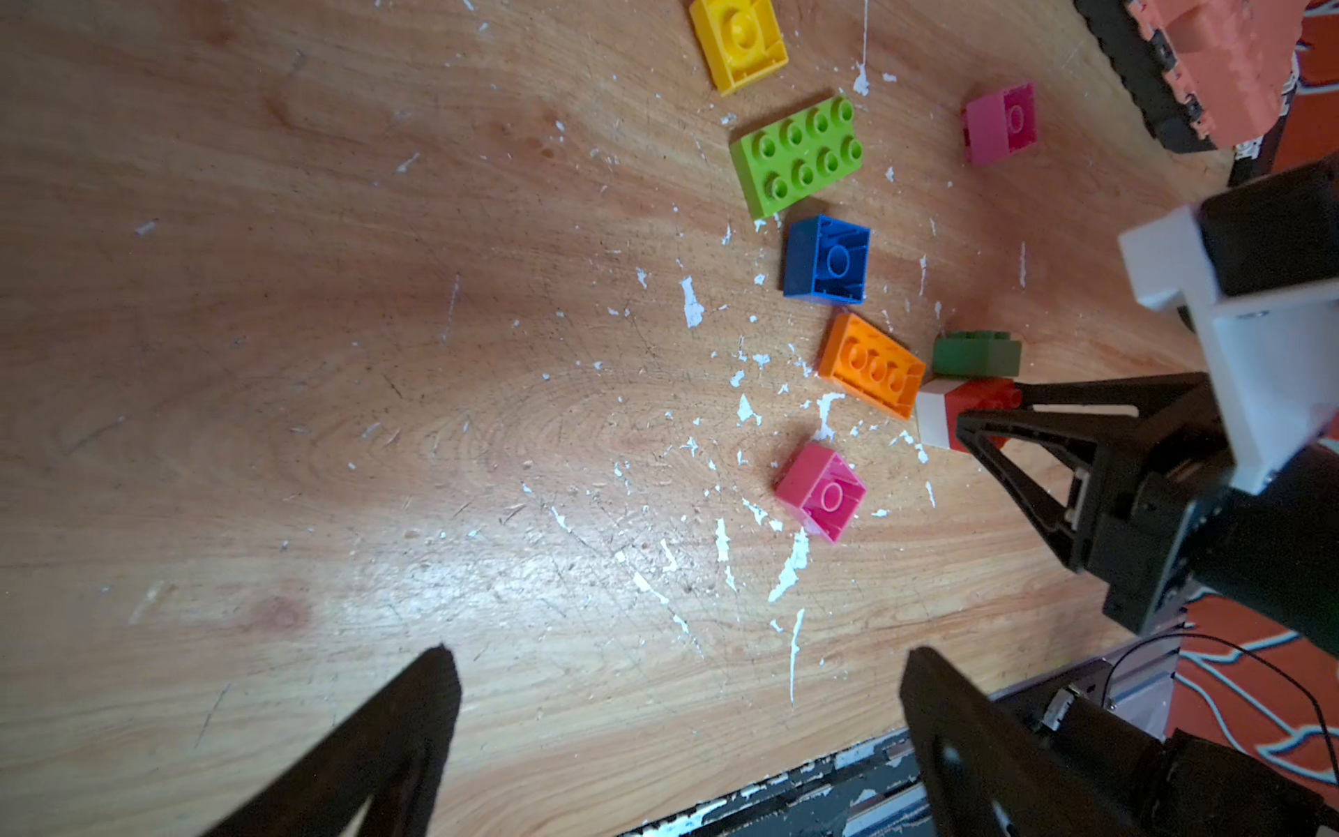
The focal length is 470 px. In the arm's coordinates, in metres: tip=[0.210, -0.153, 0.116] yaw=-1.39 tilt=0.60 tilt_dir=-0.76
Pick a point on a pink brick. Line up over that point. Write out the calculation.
Pink brick: at (821, 493)
Going straight down, the gripper lands at: (551, 514)
Error right in the image ≈ 0.119 m
Error up in the image ≈ -0.004 m
Image right, in the arm's axes = (cos(yaw), sin(yaw)) = (cos(-1.39), sin(-1.39)) = (0.180, -0.984)
Image up, in the arm's axes = (-sin(yaw), cos(yaw)) = (0.984, 0.180)
Move = error right × image right + error up × image up = 0.119 × (0.180, -0.984) + (-0.004) × (0.984, 0.180) = (0.017, -0.118) m
Target = tip + move = (0.210, -0.153) + (0.017, -0.118) = (0.227, -0.271) m
Length of the move = √(0.017² + (-0.118)²) = 0.119 m
Lined up already (within 0.02 m)? 0.119 ≥ 0.02, so no
